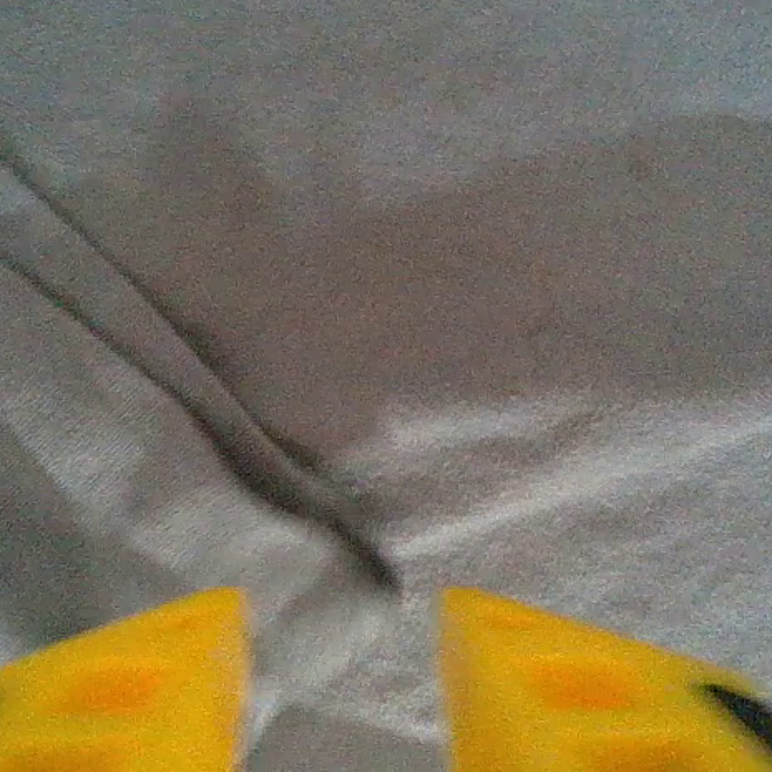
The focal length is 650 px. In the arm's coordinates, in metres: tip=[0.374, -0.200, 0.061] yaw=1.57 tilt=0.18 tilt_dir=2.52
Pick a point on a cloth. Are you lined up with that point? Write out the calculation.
Cloth: pixel (520, 244)
Spot straight below the gripper: (319, 493)
Error right in the image ≈ 0.036 m
Error up in the image ≈ 0.048 m
Image right, in the arm's axes = (cos(yaw), sin(yaw)) = (cos(1.57), sin(1.57)) = (0.001, 1.000)
Image up, in the arm's axes = (-sin(yaw), cos(yaw)) = (-1.000, 0.001)
Move = error right * image right + error up * image up = 0.036 * (0.001, 1.000) + 0.048 * (-1.000, 0.001) = (-0.048, 0.036) m
New position = tip + move = (0.374, -0.200) + (-0.048, 0.036) = (0.326, -0.164) m
Length of the move = sqrt((-0.048)^2 + 0.036^2) = 0.060 m
Lined up (within 0.02 m)? 0.060 >= 0.02, so no
